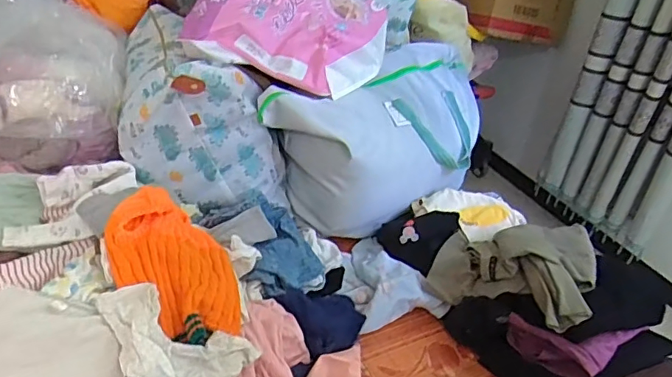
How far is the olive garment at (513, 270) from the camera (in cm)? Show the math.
Edge pixels: (424, 279), (596, 278)
True span ≈ 34.6 cm
Span in pixels = √((596 - 424)² + (279 - 278)²) = 172 px
Focal length ≈ 520 px
Depth = focal length × true span / span in pixels = 520 × 34.6 / 172 = 104.6 cm
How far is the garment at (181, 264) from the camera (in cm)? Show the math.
Edge pixels: (112, 211), (239, 335)
True span ≈ 28.3 cm
Span in pixels = √((239 - 112)² + (335 - 211)²) = 177 px
Depth = focal length × true span / span in pixels = 520 × 28.3 / 177 = 83.1 cm
